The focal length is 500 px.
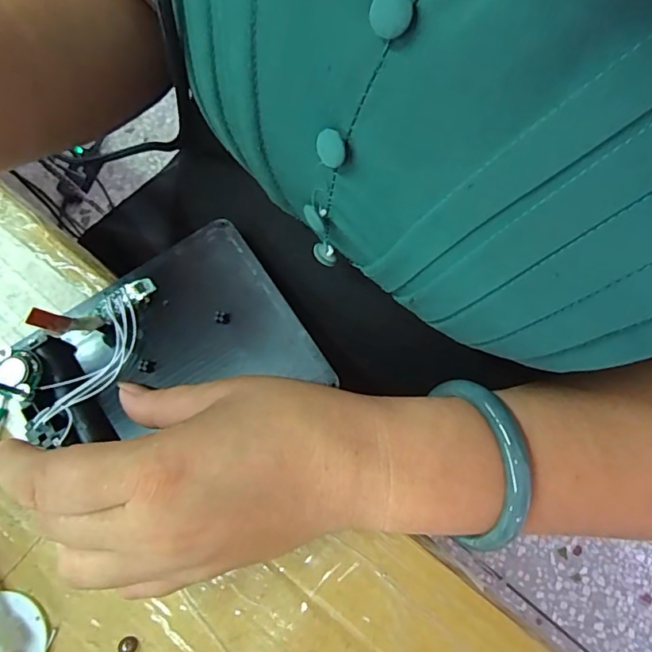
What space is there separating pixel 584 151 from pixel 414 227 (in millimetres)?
56

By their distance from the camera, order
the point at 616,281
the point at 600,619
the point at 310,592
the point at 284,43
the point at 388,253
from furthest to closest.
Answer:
the point at 600,619, the point at 310,592, the point at 388,253, the point at 284,43, the point at 616,281

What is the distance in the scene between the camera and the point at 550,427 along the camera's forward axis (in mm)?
191

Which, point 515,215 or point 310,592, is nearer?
point 515,215

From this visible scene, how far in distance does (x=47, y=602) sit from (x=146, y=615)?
0.045 meters

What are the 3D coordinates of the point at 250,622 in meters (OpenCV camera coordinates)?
(-0.033, 0.131, 0.215)

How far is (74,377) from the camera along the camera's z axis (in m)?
0.245

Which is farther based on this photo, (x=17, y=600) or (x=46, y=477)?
(x=17, y=600)

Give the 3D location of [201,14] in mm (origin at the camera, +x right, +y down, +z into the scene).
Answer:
(-41, -104, 174)

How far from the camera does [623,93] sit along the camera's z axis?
0.384 feet

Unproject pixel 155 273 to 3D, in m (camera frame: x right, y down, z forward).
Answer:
(-0.087, -0.026, 0.259)

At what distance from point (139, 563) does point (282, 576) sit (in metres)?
0.074

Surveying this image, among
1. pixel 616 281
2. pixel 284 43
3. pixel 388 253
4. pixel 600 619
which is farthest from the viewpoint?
pixel 600 619

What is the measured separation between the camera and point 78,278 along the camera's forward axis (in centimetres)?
27.0

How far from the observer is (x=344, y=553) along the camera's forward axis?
0.219 metres

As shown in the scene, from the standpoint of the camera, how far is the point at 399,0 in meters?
0.137

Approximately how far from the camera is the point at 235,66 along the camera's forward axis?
176 mm

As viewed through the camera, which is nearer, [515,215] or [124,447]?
[515,215]

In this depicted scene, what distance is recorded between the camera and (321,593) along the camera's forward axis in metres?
0.216

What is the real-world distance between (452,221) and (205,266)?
0.478 ft

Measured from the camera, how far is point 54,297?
26.7cm

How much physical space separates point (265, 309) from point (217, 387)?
0.191ft

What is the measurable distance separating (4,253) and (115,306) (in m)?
0.080
